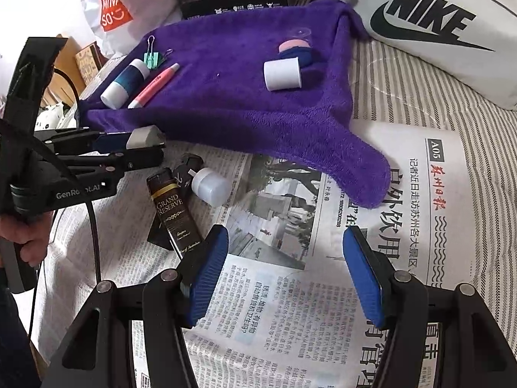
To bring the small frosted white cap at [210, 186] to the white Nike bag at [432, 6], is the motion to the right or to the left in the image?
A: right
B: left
A
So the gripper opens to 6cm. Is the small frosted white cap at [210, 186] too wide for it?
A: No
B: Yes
A
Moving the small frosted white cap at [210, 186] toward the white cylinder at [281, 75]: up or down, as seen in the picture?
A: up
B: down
A
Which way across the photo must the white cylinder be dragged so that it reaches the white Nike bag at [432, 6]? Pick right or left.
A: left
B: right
B
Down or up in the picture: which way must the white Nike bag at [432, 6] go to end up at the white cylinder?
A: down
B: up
A
